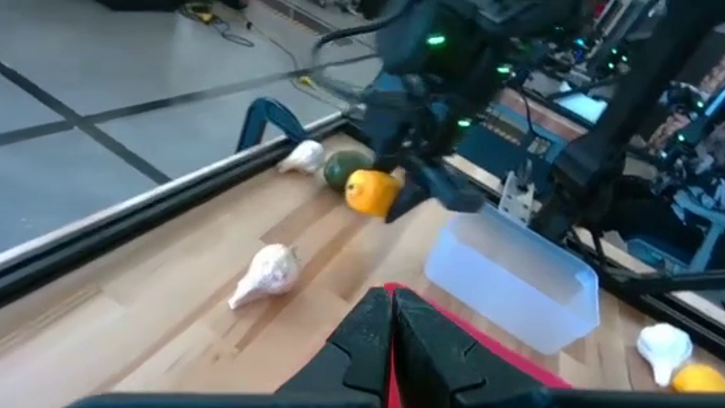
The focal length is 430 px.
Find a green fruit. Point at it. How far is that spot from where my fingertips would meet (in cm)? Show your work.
Where the fingertips would meet: pixel (394, 310), depth ≈ 11.0 cm
Green fruit: pixel (348, 160), depth ≈ 54.5 cm
Ahead = object depth − fingertip depth = 54.5 − 11.0 = 43.5 cm
Right of the fingertips ≈ -2.0 cm
Down from the fingertips ≈ -11.5 cm
Total distance = √(ahead² + right² + down²) = √(43.5² + (-2.0)² + (-11.5)²) = 45.0 cm
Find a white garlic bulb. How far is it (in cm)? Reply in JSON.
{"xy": [304, 160], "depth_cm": 54.4}
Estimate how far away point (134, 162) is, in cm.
182.4
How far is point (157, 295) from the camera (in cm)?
33.6
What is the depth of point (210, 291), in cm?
35.9
